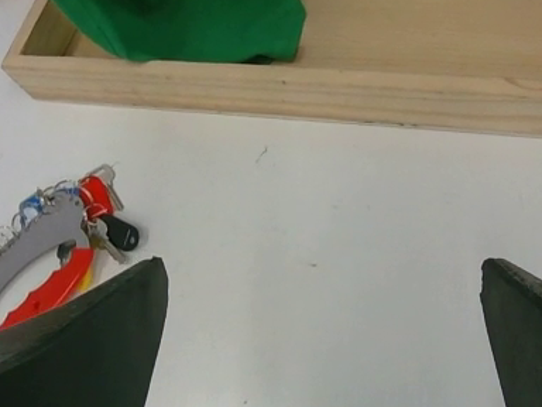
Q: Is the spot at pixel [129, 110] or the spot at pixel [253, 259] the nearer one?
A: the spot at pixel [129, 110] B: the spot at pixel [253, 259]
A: B
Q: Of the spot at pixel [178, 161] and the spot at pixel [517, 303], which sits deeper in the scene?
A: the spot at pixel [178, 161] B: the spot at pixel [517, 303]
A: A
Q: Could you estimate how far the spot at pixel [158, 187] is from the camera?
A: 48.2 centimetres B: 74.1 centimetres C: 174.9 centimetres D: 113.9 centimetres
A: A
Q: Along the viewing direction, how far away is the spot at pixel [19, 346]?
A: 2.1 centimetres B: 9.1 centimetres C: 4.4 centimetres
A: B
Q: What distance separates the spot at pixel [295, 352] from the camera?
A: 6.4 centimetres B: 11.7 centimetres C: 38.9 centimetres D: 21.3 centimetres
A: C
